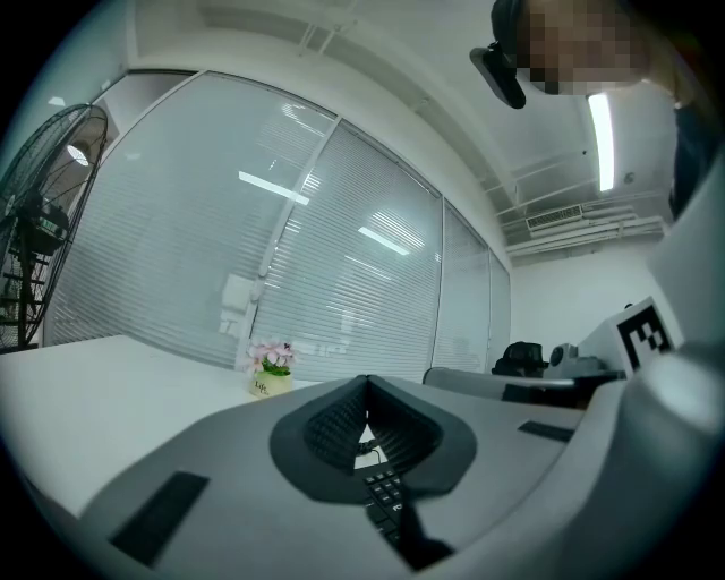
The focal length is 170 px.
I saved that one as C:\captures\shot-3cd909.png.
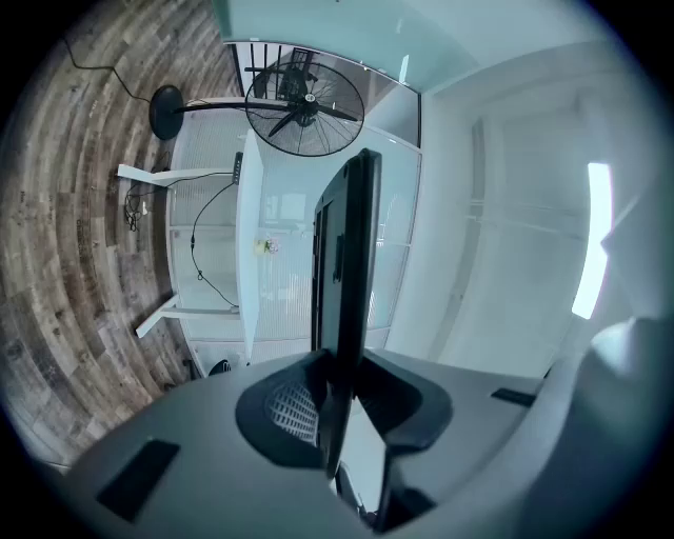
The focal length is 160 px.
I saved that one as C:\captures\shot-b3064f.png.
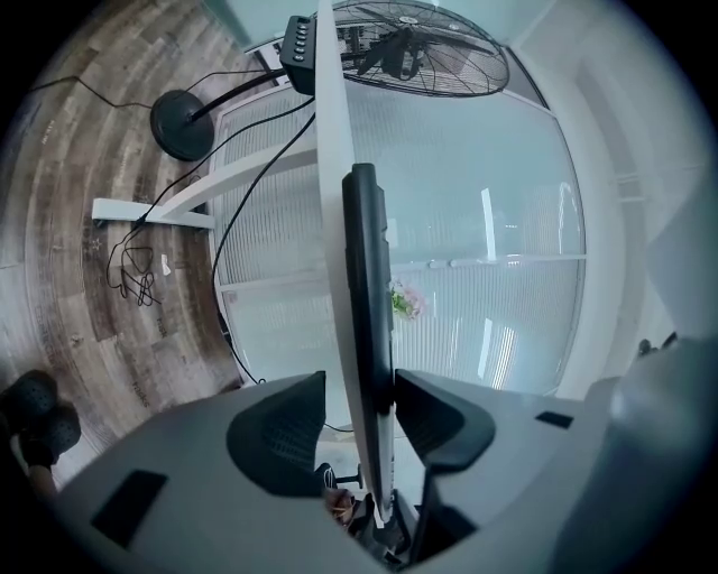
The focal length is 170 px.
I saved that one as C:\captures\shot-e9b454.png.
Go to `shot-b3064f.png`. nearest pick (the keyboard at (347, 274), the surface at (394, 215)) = the keyboard at (347, 274)
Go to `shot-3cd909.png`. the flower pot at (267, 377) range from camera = 0.377 meters
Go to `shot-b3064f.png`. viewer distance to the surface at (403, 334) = 1.928 meters
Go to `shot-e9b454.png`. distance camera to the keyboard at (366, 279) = 0.083 meters
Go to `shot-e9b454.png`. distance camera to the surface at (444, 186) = 0.608 meters
